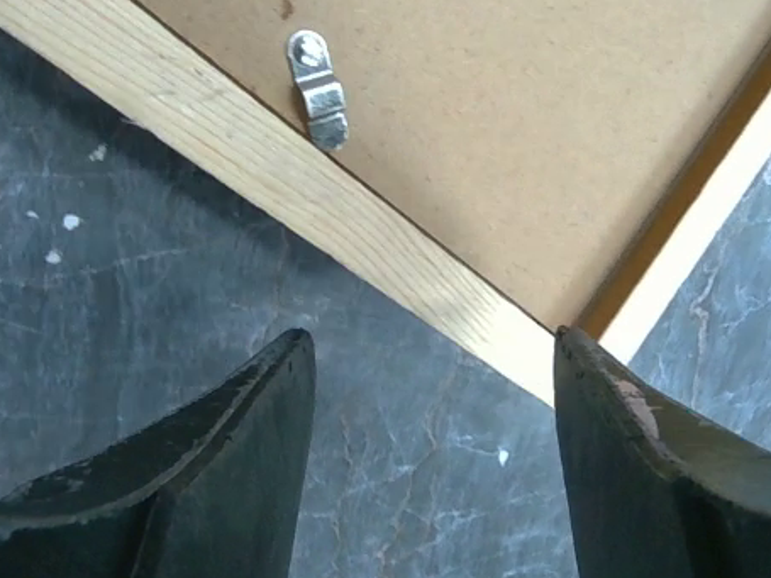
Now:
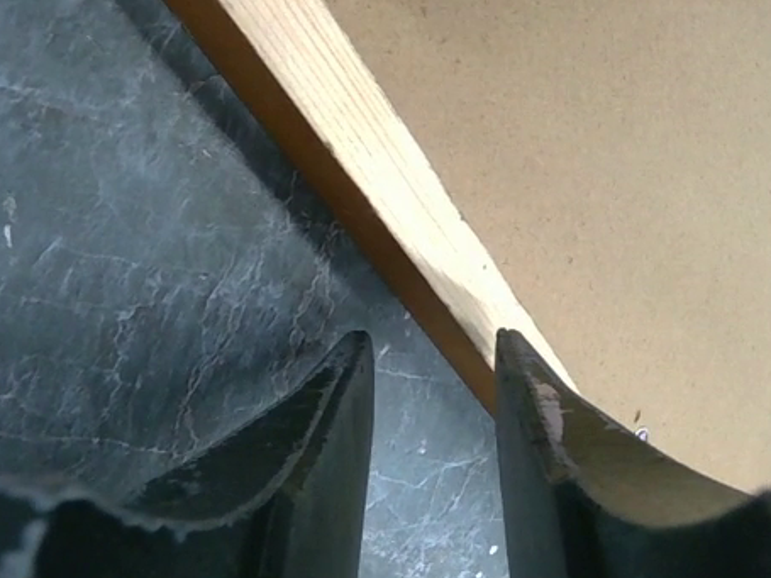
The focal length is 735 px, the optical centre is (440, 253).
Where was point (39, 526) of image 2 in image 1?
on the gripper
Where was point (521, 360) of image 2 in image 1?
on the gripper
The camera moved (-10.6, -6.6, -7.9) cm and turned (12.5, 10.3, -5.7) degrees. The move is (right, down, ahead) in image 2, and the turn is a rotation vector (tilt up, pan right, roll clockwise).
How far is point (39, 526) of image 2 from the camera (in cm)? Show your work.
In image 1: it moves with the camera, so can't triangulate
Estimated depth ≈ 3.3 cm
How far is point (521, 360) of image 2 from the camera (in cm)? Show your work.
In image 1: it moves with the camera, so can't triangulate
Estimated depth ≈ 12.0 cm
